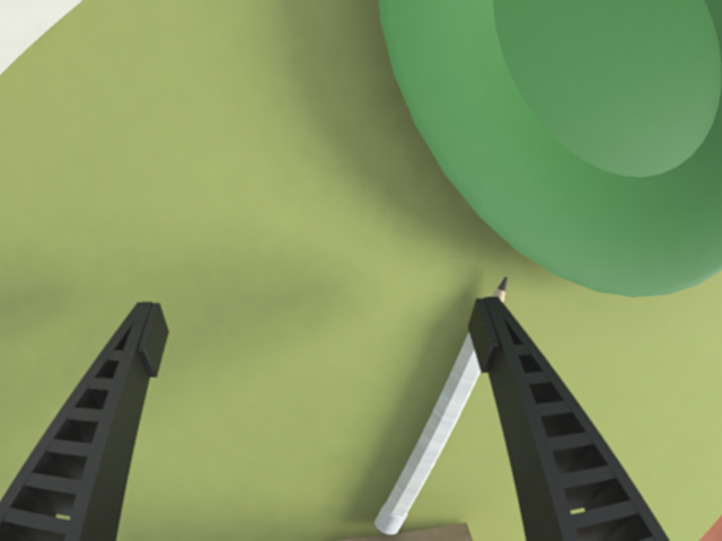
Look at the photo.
1. Say whether the arm needs to shift left or right to align with the pencil.
right
2. Say whether the arm needs to shift left or right to align with the plate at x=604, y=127.
right
3. Say whether the arm needs to shift left or right to align with the spot at x=696, y=292.
right
